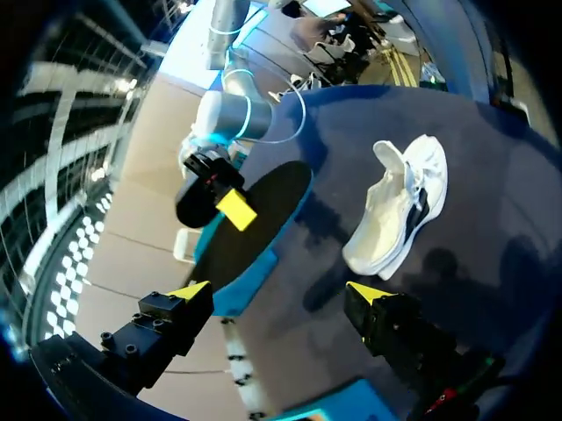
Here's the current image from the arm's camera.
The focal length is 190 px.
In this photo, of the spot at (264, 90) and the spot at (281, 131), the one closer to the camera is the spot at (281, 131).
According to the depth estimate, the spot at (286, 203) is 15.5 centimeters from the camera.
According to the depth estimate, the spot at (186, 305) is 7.1 centimeters from the camera.
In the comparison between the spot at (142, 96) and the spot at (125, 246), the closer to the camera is the spot at (142, 96).
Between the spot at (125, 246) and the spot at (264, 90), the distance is 254.3 centimeters.
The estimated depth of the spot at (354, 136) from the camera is 46.1 centimeters.
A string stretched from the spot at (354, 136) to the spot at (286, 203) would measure 42.5 centimeters.
